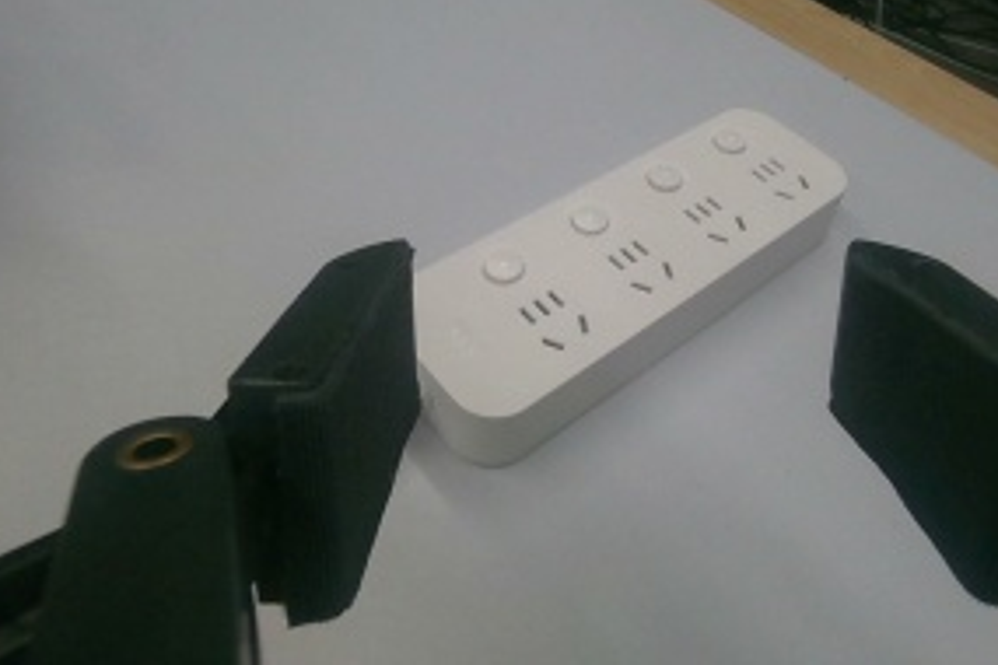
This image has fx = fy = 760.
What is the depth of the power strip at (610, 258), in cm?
29.5
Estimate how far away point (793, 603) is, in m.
0.236
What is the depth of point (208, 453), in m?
0.063
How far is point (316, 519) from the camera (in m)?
0.068
